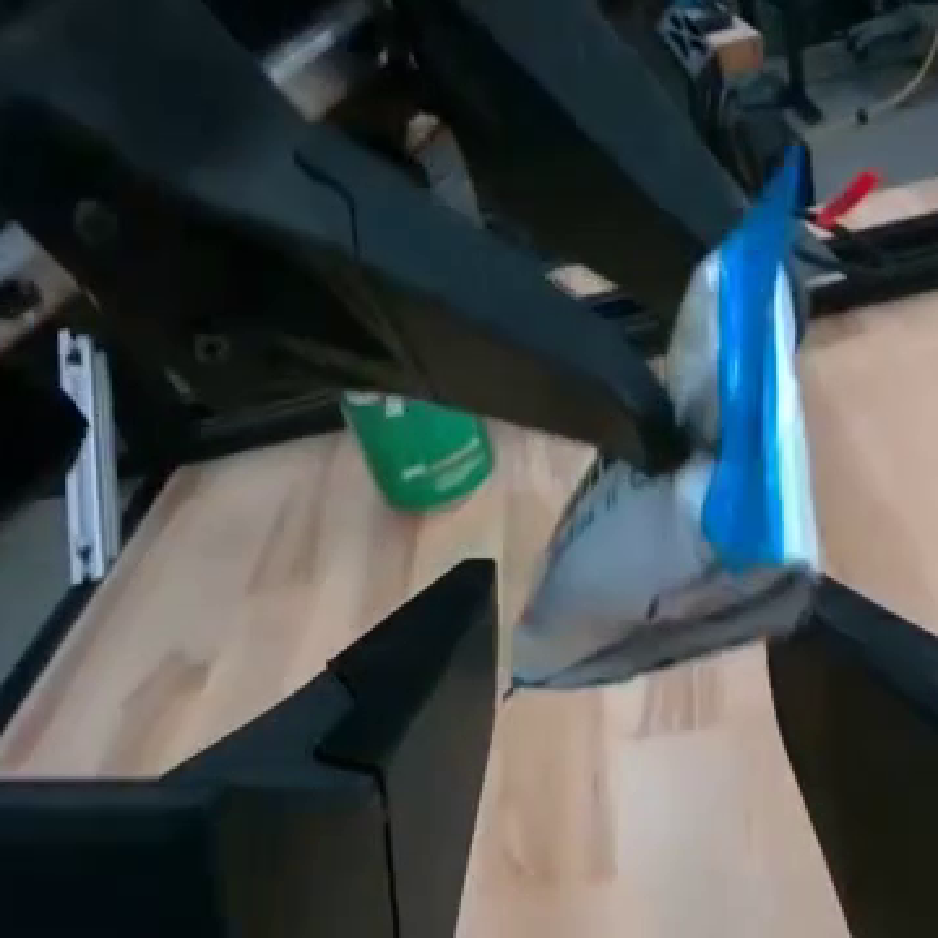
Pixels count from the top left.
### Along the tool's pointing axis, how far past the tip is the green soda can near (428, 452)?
29.2 centimeters

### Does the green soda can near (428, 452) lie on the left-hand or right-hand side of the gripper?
left

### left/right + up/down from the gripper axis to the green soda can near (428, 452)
8.1 centimeters left; 8.4 centimeters down

